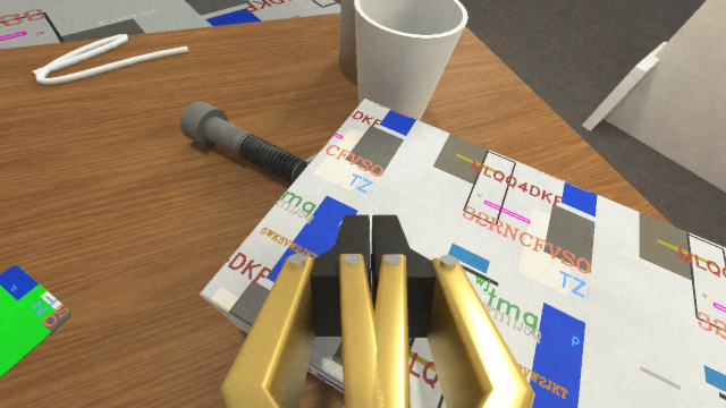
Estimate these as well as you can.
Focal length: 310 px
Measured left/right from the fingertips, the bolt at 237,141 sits 9.5cm left.
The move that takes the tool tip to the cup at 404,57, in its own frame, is 2.2cm right, 6.4cm up and 11.1cm forward.
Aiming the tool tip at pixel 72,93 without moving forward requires 25.7cm left and 3.5cm up.
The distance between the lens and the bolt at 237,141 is 22.4cm.
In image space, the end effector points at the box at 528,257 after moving down.
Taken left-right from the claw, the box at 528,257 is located 7.4cm right.
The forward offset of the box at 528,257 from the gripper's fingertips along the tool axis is 1.8cm.
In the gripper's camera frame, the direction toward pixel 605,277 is down.
